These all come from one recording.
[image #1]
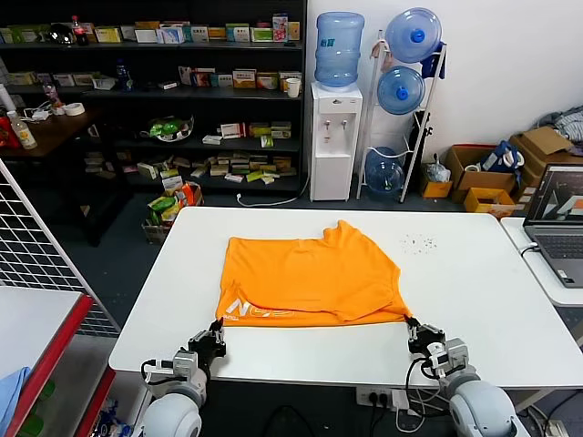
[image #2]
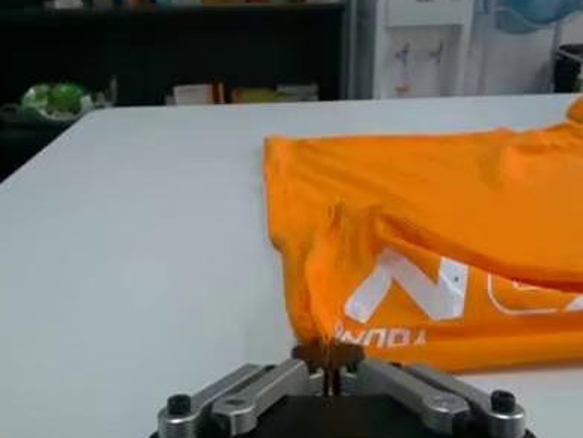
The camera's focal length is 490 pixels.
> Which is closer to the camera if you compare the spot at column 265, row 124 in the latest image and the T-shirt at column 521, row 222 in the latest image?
The T-shirt at column 521, row 222 in the latest image.
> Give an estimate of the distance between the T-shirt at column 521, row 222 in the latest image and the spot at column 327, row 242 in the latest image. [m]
0.142m.
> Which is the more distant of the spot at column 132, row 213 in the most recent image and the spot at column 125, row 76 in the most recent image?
The spot at column 125, row 76 in the most recent image.
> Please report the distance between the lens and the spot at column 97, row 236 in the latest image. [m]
0.339m.
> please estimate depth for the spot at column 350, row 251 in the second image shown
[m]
0.300m.
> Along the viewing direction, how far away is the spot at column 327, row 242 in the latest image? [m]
0.303m.
